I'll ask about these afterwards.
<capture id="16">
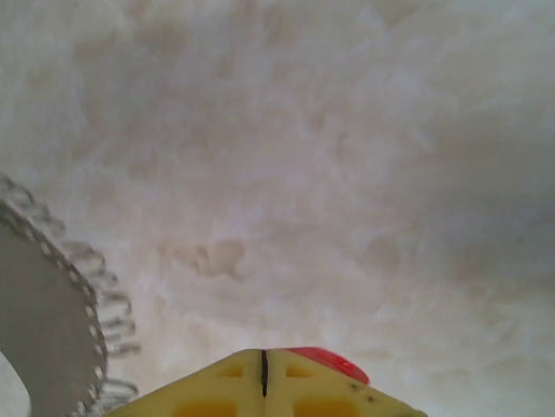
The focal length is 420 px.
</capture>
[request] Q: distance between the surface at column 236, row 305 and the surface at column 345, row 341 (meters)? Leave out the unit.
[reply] 0.074
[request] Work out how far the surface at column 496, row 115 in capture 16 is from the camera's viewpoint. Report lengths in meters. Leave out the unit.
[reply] 0.226
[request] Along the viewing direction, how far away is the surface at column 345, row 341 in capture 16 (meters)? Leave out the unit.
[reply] 0.229
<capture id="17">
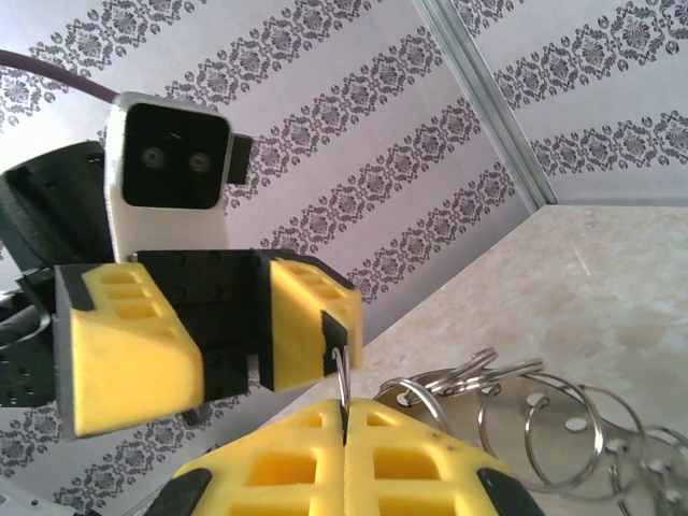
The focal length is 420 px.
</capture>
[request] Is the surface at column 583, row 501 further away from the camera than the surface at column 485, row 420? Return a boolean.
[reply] False
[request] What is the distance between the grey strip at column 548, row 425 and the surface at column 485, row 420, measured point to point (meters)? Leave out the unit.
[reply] 0.062
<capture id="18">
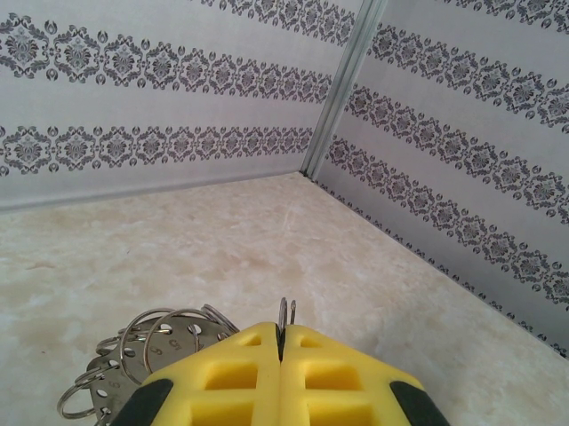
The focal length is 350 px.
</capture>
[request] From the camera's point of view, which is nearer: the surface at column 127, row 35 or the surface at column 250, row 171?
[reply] surface at column 127, row 35
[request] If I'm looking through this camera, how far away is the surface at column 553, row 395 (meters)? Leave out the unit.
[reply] 0.484
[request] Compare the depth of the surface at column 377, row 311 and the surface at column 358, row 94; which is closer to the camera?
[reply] surface at column 377, row 311
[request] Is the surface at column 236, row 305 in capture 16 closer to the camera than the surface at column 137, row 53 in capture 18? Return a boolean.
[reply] True
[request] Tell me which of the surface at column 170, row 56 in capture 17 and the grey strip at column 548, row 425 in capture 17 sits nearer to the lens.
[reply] grey strip at column 548, row 425 in capture 17
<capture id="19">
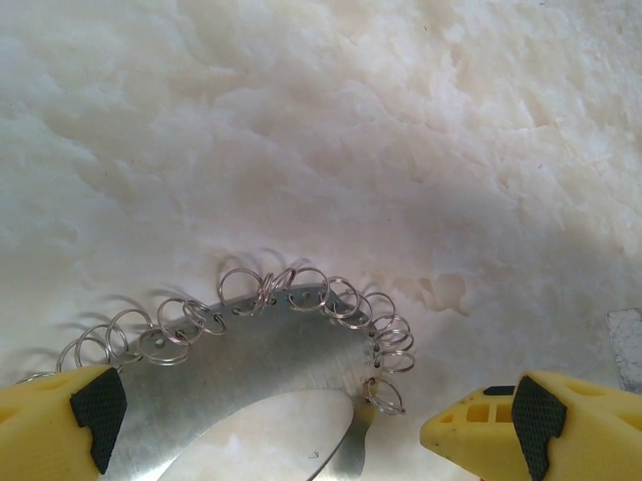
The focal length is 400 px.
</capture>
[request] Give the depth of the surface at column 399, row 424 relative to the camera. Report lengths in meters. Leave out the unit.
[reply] 0.228
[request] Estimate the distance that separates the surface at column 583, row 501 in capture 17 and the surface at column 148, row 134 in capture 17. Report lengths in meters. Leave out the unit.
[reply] 0.352
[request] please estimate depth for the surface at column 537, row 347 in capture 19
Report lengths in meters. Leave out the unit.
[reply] 0.288
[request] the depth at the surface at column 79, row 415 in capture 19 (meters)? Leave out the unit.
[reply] 0.079
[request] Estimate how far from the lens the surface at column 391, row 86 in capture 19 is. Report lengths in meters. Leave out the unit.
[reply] 0.269
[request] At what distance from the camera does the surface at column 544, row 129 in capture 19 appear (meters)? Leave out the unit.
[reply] 0.338
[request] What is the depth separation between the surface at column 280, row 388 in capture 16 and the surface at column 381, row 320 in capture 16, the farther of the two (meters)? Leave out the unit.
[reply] 0.151
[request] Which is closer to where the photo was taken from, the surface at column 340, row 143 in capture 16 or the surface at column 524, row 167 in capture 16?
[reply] surface at column 524, row 167 in capture 16
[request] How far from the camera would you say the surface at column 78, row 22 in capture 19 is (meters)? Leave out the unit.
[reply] 0.189
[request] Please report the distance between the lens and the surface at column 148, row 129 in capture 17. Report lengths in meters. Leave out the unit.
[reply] 0.164
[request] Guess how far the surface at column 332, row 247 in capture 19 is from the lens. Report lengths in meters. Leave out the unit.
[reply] 0.229
